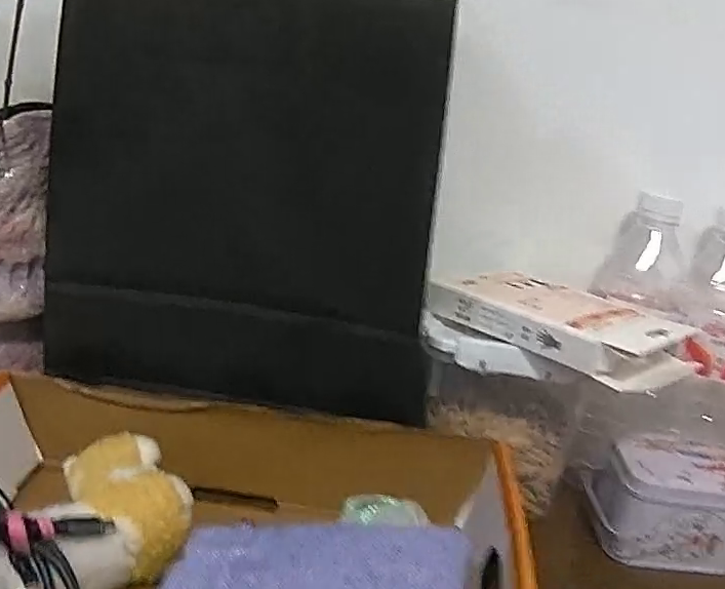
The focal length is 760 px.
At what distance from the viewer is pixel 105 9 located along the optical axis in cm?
44.0

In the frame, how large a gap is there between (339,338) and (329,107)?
0.140 m

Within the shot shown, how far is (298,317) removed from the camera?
1.540 feet

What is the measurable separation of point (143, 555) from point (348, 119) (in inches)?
10.44

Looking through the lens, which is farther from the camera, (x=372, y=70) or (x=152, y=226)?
(x=152, y=226)

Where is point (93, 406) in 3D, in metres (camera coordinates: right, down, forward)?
(-0.174, 0.070, 0.470)

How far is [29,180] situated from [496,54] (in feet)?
1.099

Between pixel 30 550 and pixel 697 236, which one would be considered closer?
pixel 30 550

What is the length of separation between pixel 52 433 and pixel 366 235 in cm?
24.7

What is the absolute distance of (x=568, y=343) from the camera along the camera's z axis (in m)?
0.430

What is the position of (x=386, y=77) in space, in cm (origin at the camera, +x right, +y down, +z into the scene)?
(1.5, -12.3, 42.1)

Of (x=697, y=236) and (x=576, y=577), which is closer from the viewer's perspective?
(x=576, y=577)

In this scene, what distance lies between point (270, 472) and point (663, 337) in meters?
0.260

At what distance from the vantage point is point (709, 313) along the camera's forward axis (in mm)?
512

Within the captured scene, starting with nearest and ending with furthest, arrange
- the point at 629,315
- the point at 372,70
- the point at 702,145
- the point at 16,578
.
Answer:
the point at 16,578 → the point at 372,70 → the point at 629,315 → the point at 702,145

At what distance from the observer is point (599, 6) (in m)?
0.502

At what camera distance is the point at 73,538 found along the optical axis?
0.346 metres

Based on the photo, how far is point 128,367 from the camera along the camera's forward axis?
0.494 metres

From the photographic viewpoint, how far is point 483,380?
480 millimetres

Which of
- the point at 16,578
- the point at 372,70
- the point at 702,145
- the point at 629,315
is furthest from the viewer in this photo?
the point at 702,145

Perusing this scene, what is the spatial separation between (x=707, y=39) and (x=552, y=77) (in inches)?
4.83

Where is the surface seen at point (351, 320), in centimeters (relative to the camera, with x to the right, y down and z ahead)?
(-0.7, 1.6, 46.4)

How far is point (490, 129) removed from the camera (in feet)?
1.763
